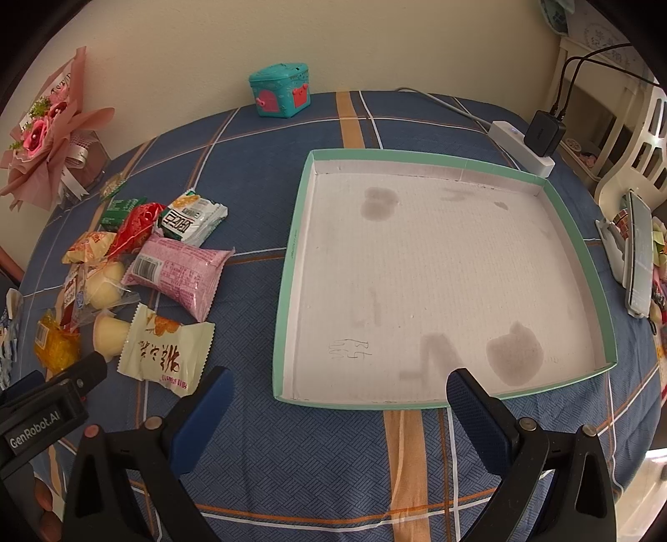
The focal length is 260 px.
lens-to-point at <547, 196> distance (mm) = 220
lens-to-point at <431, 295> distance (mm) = 187
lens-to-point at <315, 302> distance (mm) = 189
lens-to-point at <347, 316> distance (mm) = 183
